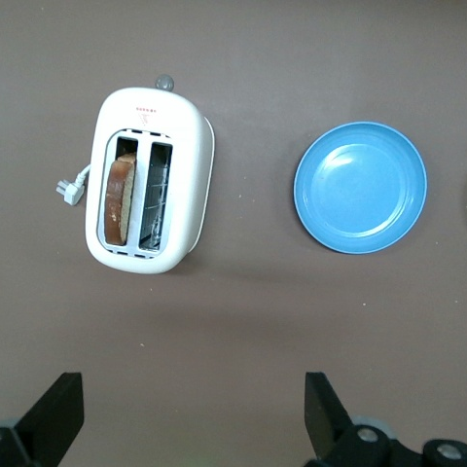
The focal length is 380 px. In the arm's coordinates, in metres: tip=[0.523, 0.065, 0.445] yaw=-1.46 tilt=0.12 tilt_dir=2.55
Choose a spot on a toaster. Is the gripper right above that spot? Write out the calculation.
Toaster: pixel (154, 140)
Where the gripper would land: (234, 225)
Gap right in the picture ≈ -0.087 m
Gap up in the picture ≈ 0.126 m
Picture right, in the arm's axes = (cos(yaw), sin(yaw)) = (cos(-1.46), sin(-1.46)) = (0.111, -0.994)
Picture up, in the arm's axes = (-sin(yaw), cos(yaw)) = (0.994, 0.111)
Move = gap right · picture right + gap up · picture up = -0.087 · (0.111, -0.994) + 0.126 · (0.994, 0.111) = (0.116, 0.100) m
Target = tip + move = (0.523, 0.065) + (0.116, 0.100) = (0.639, 0.165) m
Length of the move = √(0.116² + 0.100²) = 0.153 m
Lined up (within 0.02 m)? 0.153 ≥ 0.02, so no
